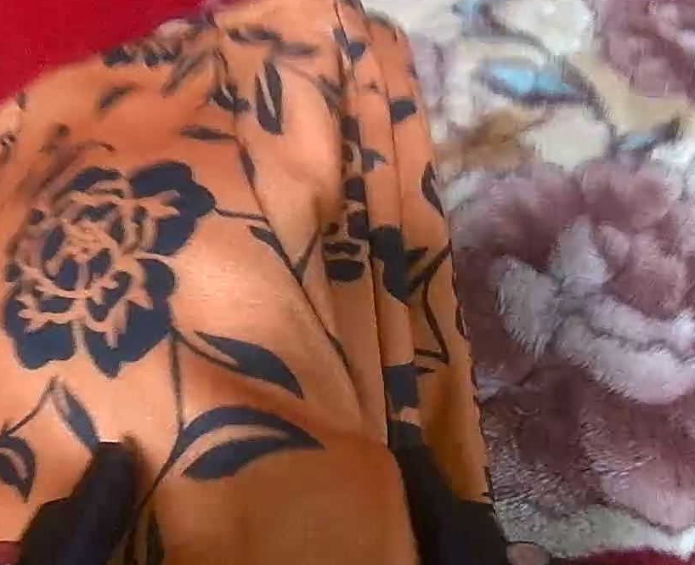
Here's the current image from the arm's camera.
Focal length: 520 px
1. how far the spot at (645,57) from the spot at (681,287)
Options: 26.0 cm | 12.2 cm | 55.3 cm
12.2 cm
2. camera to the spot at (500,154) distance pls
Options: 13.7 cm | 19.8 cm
19.8 cm
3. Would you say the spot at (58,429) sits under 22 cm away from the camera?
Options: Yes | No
Yes
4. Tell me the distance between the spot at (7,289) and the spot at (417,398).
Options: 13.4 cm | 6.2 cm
13.4 cm
